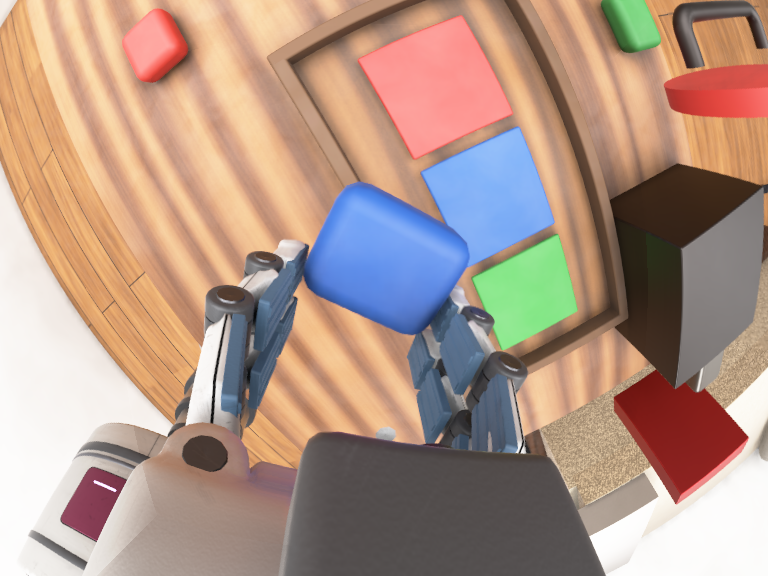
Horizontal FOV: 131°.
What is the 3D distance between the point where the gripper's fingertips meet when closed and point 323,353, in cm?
20.0

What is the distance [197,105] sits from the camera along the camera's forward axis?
229 mm

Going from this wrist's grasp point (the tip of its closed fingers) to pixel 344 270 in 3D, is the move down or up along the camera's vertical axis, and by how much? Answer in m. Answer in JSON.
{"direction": "up", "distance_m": 0.023}

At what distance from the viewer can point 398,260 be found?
126 millimetres

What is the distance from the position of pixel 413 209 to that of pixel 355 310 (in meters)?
0.047

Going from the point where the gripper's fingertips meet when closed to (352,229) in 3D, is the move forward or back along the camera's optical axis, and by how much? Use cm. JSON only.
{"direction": "back", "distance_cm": 2.8}

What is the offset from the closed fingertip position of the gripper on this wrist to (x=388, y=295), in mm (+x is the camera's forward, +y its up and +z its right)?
(-17, 13, 12)

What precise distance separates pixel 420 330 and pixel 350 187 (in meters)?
0.066

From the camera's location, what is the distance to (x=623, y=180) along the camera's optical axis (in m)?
0.265

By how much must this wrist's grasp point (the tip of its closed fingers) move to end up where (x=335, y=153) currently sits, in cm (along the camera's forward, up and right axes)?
(7.4, 11.1, -2.4)

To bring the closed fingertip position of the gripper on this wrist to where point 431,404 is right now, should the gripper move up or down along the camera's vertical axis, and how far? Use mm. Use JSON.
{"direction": "down", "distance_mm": 31}

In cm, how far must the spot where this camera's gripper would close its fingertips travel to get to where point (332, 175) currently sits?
16.0

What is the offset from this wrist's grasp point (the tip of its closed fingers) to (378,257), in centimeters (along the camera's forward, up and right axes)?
(-2.3, 2.7, 0.8)

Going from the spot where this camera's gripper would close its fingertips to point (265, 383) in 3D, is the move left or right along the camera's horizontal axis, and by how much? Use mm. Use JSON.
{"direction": "left", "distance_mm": 34}

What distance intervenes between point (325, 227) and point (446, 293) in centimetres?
5.5

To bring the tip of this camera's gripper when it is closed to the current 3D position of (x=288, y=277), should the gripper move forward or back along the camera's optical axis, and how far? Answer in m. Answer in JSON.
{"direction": "back", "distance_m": 0.030}

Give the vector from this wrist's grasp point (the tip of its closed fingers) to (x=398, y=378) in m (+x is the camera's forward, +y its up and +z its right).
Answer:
(0.203, -0.081, 0.026)

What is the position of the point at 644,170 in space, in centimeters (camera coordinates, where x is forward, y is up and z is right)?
(26.0, 12.2, 27.0)

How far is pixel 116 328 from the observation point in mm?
1232

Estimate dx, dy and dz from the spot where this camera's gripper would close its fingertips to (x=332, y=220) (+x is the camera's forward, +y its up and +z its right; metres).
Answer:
(-0.026, 0.041, -0.009)
